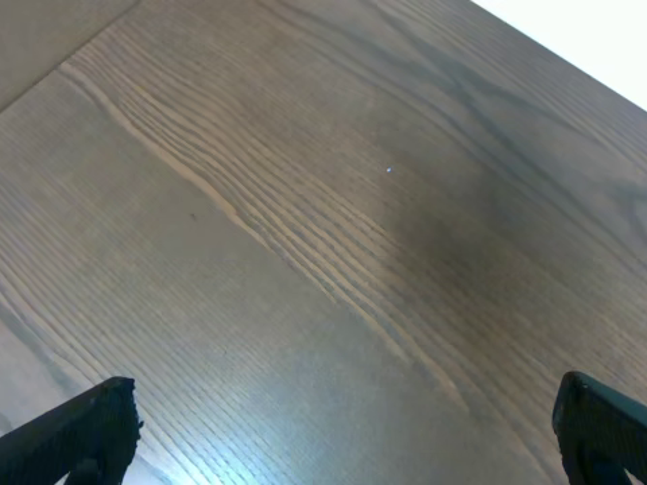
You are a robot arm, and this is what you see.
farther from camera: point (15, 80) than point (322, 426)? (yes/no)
Yes
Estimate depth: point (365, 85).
Maybe 44.7 centimeters.
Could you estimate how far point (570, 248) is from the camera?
Close to 39.6 centimeters.
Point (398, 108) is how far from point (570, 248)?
I'd say 21.3 centimeters.
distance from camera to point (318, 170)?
Looks like 41.8 centimeters.
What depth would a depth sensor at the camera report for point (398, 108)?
It's roughly 43.9 centimeters from the lens.
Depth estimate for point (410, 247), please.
Approximately 39.6 centimeters.
